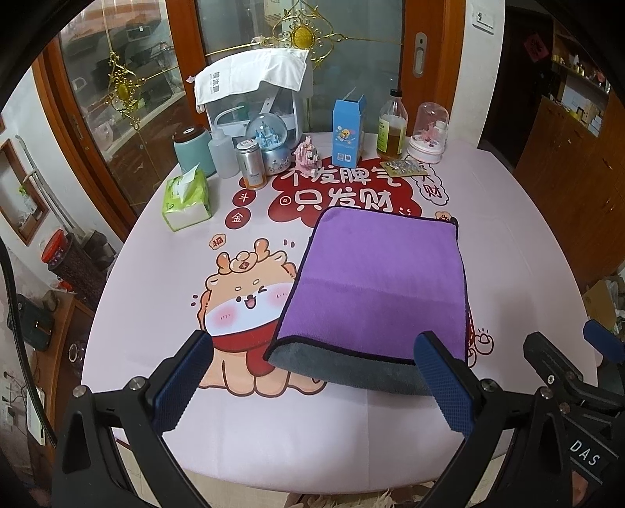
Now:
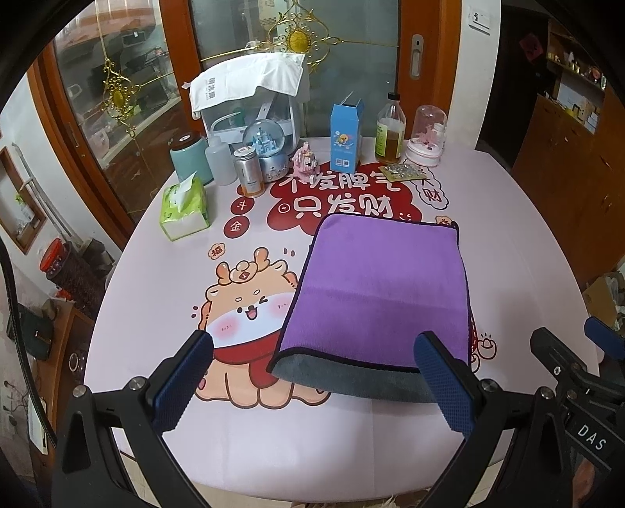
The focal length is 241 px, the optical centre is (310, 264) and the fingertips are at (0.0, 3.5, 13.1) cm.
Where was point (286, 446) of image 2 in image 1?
[282, 436]
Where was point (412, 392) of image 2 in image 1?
[409, 384]
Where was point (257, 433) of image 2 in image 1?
[252, 422]
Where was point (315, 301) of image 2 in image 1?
[314, 291]
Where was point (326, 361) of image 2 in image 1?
[323, 350]
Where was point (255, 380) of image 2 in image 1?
[251, 368]
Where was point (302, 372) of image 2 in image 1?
[299, 361]
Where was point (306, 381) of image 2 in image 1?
[303, 370]
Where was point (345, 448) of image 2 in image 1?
[341, 440]
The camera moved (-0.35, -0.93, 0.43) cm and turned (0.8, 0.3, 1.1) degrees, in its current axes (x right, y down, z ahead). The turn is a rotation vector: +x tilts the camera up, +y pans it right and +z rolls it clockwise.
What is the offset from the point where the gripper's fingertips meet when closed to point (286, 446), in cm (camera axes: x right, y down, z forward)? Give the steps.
In image 1: (282, 436)
Lens distortion: too large to triangulate
Depth ≈ 24.5 cm
Right of the camera ≈ -3.1 cm
Down from the camera ≈ 23.4 cm
From the fingertips = (right, down, depth) - fingertips = (-3.1, 23.4, 24.5) - (0.0, 3.5, 13.1) = (-3.1, 19.9, 11.4) cm
Would the fingertips close on that exact spot? no
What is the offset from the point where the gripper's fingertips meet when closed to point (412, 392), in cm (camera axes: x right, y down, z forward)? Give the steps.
In image 1: (409, 384)
Lens distortion: too large to triangulate
Depth ≈ 25.8 cm
Right of the camera ≈ 13.1 cm
Down from the camera ≈ 16.4 cm
From the fingertips = (right, down, depth) - fingertips = (13.1, 16.4, 25.8) - (0.0, 3.5, 13.1) = (13.1, 12.9, 12.7) cm
Would the fingertips close on that exact spot? no
